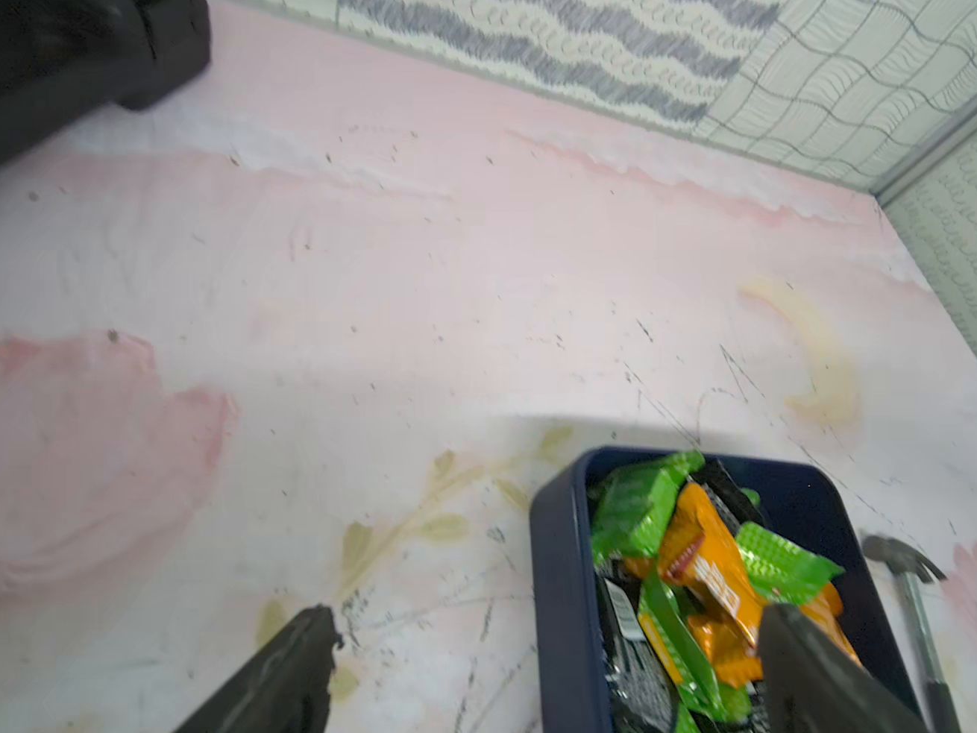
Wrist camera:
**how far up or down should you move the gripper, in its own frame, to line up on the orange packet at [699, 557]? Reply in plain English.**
The gripper should go 10.1cm down.

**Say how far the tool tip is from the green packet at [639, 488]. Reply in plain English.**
My estimate: 17.0cm.

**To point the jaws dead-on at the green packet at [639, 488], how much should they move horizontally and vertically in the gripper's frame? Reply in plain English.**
The gripper should go 4.8cm right and 8.8cm down.

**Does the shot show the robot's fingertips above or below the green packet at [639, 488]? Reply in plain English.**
The robot's fingertips appear below the green packet at [639, 488] in the shot.

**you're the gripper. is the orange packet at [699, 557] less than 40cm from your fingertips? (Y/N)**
Y.

